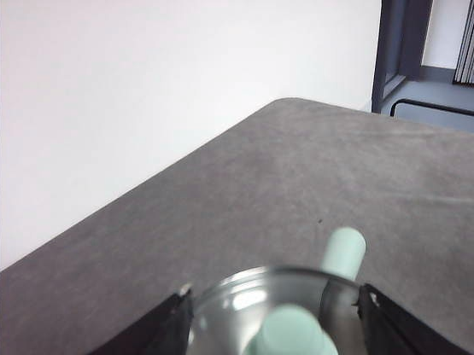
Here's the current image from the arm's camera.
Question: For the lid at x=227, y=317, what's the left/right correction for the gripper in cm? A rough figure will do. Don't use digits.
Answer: three centimetres to the left

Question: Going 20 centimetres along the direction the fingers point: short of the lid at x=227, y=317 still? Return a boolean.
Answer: false

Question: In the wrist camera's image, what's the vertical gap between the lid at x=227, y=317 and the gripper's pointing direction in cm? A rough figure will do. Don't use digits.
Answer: nine centimetres down

